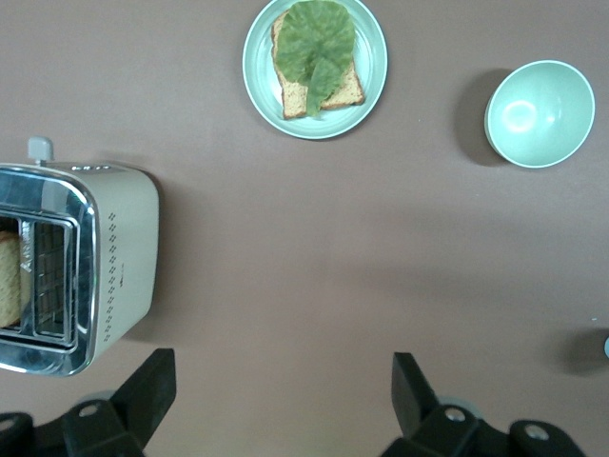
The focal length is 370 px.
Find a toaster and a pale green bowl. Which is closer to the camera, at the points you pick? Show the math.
Toaster: pixel (79, 223), depth ≈ 40.2 cm
Pale green bowl: pixel (540, 111), depth ≈ 51.0 cm
Comparison: 40.2 < 51.0
Closer to the camera: toaster
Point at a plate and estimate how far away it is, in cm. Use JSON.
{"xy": [333, 123], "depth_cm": 53.4}
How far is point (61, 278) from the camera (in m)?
0.45
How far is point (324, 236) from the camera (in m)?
0.57
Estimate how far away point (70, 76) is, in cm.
54.5
